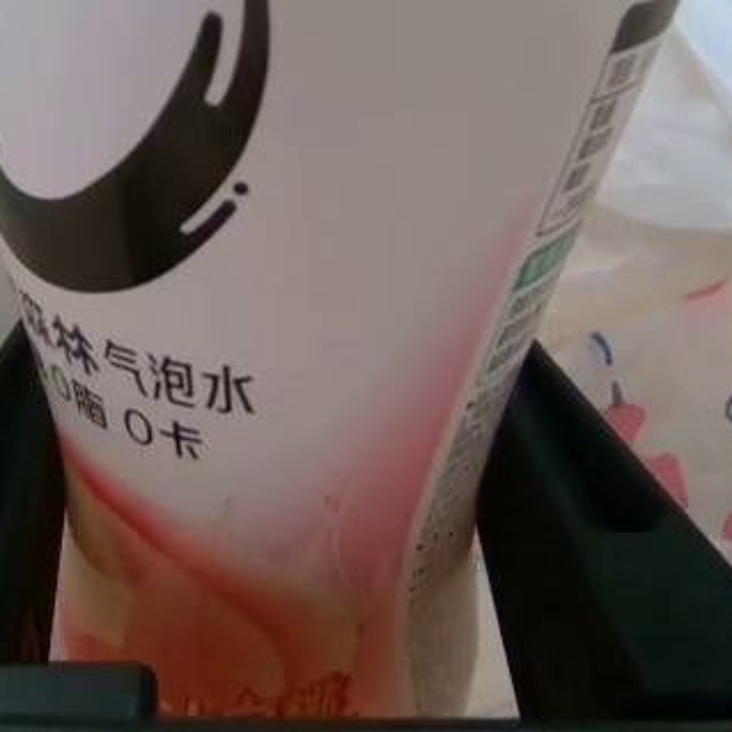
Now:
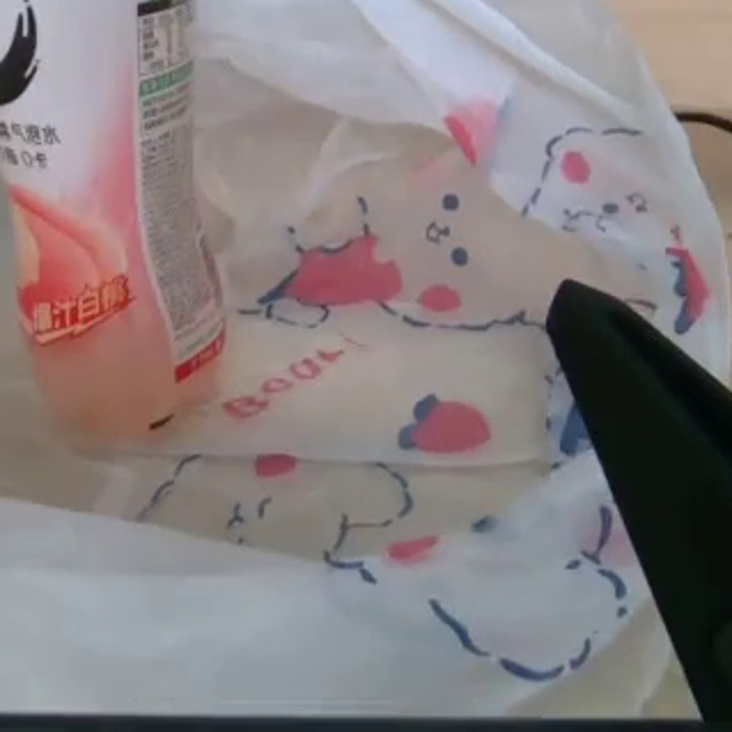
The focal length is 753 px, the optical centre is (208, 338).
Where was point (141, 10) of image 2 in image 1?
[607, 29]
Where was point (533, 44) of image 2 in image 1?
out of view
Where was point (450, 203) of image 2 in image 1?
out of view
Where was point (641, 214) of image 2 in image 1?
out of view
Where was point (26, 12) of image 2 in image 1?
[226, 19]
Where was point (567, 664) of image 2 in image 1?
out of view
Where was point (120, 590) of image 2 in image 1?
out of view
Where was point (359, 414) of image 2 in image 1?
out of view
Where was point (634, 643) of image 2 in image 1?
out of view
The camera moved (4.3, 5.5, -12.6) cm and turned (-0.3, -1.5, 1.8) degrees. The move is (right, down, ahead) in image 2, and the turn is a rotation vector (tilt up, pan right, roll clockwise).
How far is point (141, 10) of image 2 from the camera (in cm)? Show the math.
In image 1: (607, 29)
Lens distortion: small
Corrected for the turn = (607, 29) rotated by (0.3, 1.5, -1.8) degrees = (623, 7)
Disparity in x = 623 - 141 = 482 px
Pixels from centre = 623 - 208 = 415 px
Depth = (focal length * move right - pixels from centre * move ahead) / disparity = (753 * 4.3 - 415 * (-12.6)) / 482 = (3237.9 - (-5229)) / 482 = 8466.9 / 482 = 17.6 cm
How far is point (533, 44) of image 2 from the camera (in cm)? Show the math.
In image 1: out of view, so can't triangulate
Estimated depth: about 25.4 cm
